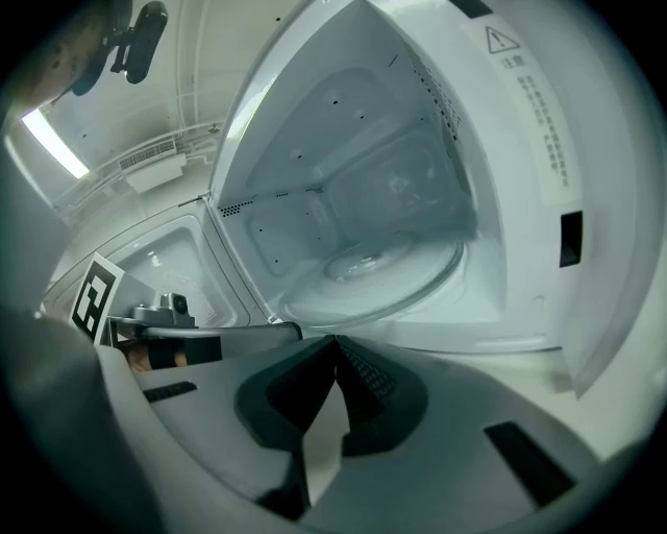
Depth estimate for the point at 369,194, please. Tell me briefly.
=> Somewhere near 33.6 cm.
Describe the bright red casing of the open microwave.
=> The microwave's casing is white, not red.
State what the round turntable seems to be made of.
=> It seems to be made of clear glass.
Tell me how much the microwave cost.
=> Can't tell from the photo.
